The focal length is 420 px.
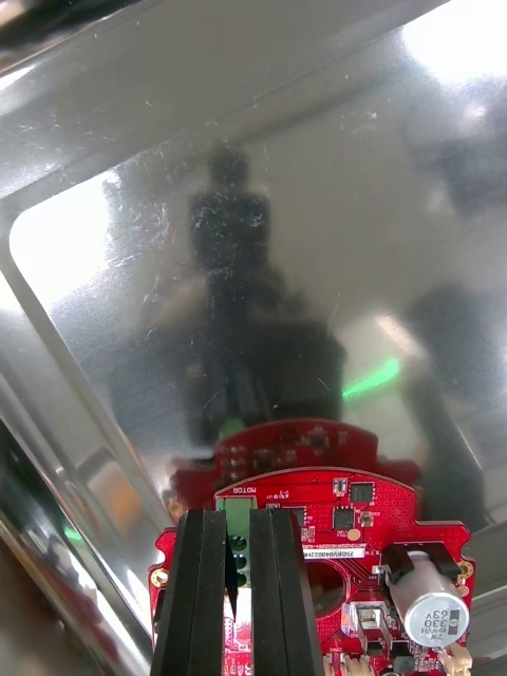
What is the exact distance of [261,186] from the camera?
0.103 metres

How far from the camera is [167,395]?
117 mm

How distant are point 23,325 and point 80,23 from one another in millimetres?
74

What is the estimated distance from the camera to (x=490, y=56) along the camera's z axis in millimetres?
97

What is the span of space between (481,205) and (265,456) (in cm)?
9.0

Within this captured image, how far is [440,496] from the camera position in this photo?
0.422ft

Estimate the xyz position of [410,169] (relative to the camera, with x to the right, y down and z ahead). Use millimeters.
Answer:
(42, -40, 103)

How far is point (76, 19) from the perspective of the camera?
0.092 m

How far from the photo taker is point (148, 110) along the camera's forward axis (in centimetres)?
9.8

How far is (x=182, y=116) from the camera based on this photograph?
0.098 meters

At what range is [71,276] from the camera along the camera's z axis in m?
0.107

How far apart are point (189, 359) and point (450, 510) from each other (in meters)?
0.095

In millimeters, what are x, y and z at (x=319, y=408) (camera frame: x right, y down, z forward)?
(22, 23, 119)

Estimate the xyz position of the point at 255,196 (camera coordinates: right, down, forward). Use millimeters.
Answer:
(3, -33, 104)

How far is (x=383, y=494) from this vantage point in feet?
0.374

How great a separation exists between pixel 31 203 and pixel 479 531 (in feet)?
0.538

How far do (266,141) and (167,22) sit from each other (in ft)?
0.111
